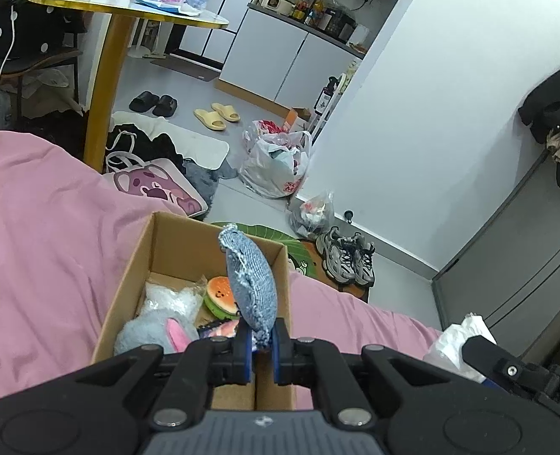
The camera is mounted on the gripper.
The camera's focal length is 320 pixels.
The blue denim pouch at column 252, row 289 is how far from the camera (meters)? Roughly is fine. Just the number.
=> 0.12
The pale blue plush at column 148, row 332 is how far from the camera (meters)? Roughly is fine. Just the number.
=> 0.21
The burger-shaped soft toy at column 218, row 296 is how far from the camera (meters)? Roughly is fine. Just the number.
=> 0.32
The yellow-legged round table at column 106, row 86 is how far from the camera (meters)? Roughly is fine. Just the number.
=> 0.71
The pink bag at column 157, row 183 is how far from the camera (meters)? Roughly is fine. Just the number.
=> 0.98
